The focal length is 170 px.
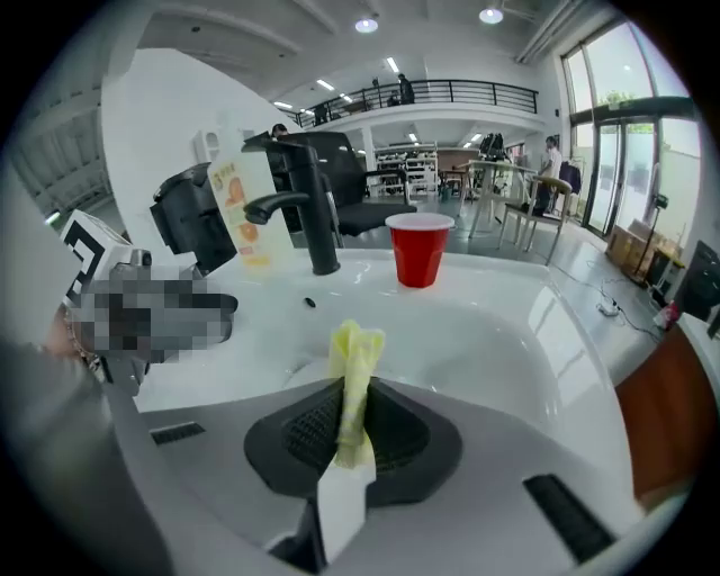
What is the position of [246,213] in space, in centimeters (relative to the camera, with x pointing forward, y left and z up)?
(14.2, 11.4, 8.1)

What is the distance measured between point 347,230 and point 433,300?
1.925 feet

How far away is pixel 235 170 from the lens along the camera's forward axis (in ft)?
0.601

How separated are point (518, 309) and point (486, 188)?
5.774 feet

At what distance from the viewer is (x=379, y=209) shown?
2.799 ft

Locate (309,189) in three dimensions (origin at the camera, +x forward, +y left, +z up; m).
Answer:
(0.192, 0.065, 0.134)

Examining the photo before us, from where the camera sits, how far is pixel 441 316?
17.2 centimetres

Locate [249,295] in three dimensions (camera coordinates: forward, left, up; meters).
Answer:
(0.273, 0.201, -0.002)

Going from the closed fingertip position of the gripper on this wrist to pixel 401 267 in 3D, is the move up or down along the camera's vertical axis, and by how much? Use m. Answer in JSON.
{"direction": "up", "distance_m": 0.084}

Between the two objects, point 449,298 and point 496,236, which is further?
point 496,236

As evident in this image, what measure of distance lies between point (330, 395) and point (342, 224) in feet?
2.311

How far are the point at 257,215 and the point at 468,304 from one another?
240mm

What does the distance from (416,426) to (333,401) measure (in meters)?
0.046

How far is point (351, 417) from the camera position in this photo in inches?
3.50

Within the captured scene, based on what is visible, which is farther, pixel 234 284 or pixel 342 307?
pixel 234 284

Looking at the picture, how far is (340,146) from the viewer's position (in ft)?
2.931

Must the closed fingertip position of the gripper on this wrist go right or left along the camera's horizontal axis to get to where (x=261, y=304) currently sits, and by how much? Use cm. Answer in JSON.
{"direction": "left", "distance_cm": 15.9}

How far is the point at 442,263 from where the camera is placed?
0.775ft

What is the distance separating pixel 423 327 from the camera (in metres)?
0.179

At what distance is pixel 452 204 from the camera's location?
3.070 meters

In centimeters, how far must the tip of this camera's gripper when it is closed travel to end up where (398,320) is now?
10.1

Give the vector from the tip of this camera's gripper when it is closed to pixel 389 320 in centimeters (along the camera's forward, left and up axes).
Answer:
(8.9, -4.1, 2.3)

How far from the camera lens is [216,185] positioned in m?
0.200

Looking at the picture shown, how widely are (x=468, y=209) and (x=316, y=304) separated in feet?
11.342

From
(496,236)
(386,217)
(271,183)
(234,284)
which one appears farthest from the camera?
(496,236)

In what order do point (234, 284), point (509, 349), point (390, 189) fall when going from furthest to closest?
point (390, 189), point (234, 284), point (509, 349)

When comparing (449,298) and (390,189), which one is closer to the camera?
(449,298)
